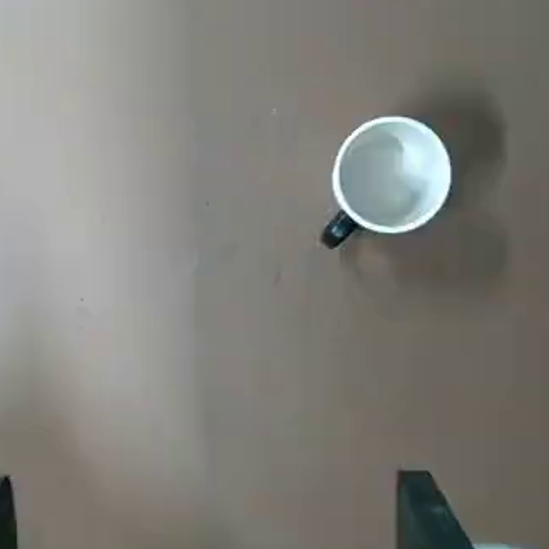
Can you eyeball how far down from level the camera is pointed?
~85 degrees
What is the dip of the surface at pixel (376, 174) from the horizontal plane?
~8 degrees
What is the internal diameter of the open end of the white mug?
~8.9 cm
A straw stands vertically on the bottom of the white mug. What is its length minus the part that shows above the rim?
~7.9 cm
